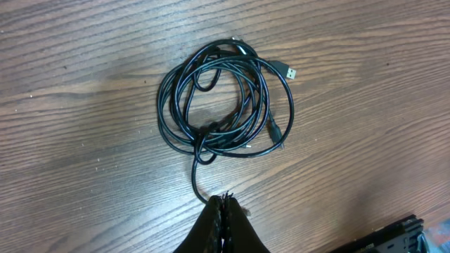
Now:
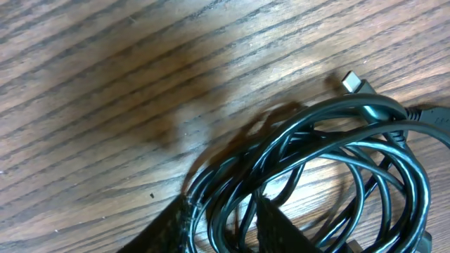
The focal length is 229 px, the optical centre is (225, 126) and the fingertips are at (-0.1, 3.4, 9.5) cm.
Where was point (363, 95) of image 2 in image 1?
[237, 41]
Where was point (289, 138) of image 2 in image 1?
[208, 55]
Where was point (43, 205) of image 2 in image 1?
[93, 75]
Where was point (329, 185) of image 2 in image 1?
[231, 95]
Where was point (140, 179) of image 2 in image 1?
[141, 71]
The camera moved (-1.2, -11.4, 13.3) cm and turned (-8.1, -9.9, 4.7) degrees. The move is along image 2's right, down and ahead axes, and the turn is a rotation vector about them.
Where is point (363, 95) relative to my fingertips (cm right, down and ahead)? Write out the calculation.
In image 1: (237, 41)
Lens distortion: small
Corrected for the turn = (237, 41) rotated by (8.1, 9.9, -4.7) degrees = (271, -3)
Shift in y = -3 - 95 = -98 px
Pixels from centre = -3 - 126 = -129 px
Depth = (focal length × move down - pixels from centre × move ahead) / shift = (229 × (-11.4) - (-129) × 13.3) / (-98) = (-2610.6 - (-1715.7)) / (-98) = -894.9 / (-98) = 9.1 cm
Right of the camera = (x - centre x) × depth / focal length = (363 - 225) × 9.1 / 229 = 5.5 cm
Down from the camera = (y - centre y) × depth / focal length = (95 - 126) × 9.1 / 229 = -1.2 cm
From the fingertips = (right, down, depth) - fingertips = (5.5, -1.2, 9.1) - (-0.1, 3.4, 9.5) = (5.6, -4.6, -0.4) cm
Between the fingers? no
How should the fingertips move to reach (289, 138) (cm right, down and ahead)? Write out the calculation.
In image 1: (208, 55)
Lens distortion: small
Corrected for the turn = (208, 55) rotated by (8.1, 9.9, -4.7) degrees = (240, 18)
Shift in y = 18 - 138 = -120 px
Pixels from centre = 18 - 126 = -108 px
Depth = (focal length × move down - pixels from centre × move ahead) / shift = (229 × (-11.4) - (-108) × 13.3) / (-120) = (-2610.6 - (-1436.4)) / (-120) = -1174.2 / (-120) = 9.8 cm
Right of the camera = (x - centre x) × depth / focal length = (289 - 225) × 9.8 / 229 = 2.7 cm
Down from the camera = (y - centre y) × depth / focal length = (138 - 126) × 9.8 / 229 = 0.5 cm
From the fingertips = (right, down, depth) - fingertips = (2.7, 0.5, 9.8) - (-0.1, 3.4, 9.5) = (2.8, -2.9, 0.3) cm
Between the fingers? no
